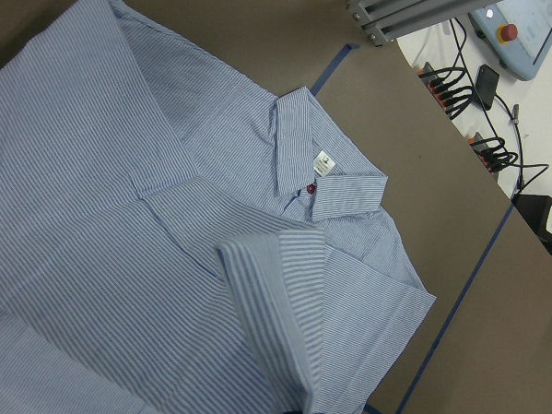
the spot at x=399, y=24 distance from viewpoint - 48.8 cm
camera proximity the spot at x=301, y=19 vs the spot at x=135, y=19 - The spot at x=135, y=19
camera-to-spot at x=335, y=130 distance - 52.0 cm
